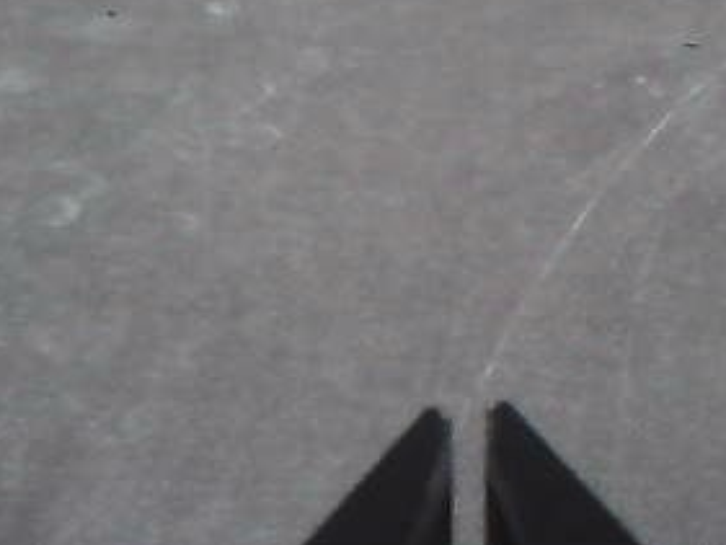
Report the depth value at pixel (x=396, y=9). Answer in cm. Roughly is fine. 46 centimetres
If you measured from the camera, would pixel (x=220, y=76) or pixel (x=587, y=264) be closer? pixel (x=587, y=264)
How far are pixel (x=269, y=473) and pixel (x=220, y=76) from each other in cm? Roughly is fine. 18 centimetres
